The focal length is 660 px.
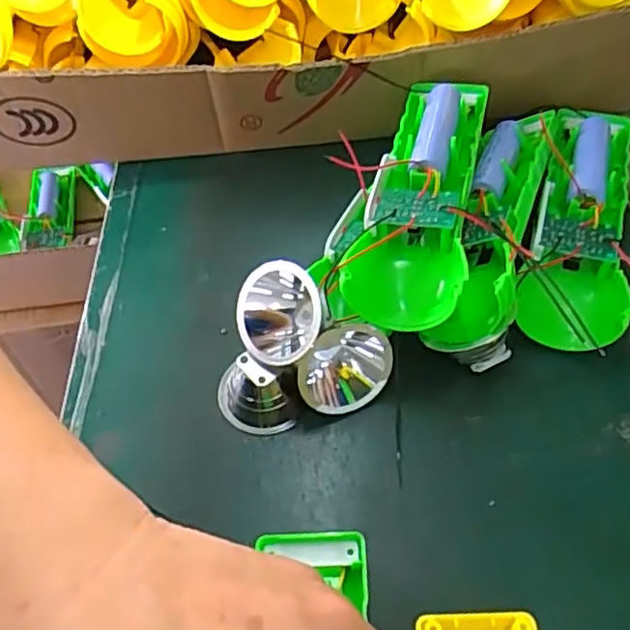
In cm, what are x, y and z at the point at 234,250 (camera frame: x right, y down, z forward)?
(-4.5, -3.6, 36.4)

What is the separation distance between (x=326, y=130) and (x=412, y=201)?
0.12 metres

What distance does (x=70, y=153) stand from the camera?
1.306ft

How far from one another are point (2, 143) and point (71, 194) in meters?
0.28

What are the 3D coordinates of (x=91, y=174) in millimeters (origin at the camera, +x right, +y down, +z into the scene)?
(-225, -142, 660)

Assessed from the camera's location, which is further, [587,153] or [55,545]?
[587,153]

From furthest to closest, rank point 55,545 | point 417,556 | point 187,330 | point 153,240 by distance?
point 153,240
point 187,330
point 417,556
point 55,545

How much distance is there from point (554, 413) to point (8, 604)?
0.758 ft

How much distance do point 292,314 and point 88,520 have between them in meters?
0.15

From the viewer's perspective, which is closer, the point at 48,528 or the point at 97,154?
the point at 48,528

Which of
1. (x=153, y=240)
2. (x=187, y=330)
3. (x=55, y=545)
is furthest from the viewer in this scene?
(x=153, y=240)

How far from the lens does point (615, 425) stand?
290mm

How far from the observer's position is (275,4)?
0.38 m

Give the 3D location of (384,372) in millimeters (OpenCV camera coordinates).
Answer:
(32, 26, 299)

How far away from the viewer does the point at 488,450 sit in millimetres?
287

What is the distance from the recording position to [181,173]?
406 millimetres

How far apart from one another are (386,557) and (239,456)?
0.255ft

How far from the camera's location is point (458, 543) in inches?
10.47

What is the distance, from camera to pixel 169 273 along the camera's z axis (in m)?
0.36

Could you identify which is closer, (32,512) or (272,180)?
(32,512)

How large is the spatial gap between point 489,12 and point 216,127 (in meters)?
0.17

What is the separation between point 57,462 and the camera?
0.17 meters

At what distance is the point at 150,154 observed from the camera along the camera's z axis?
40.2 centimetres
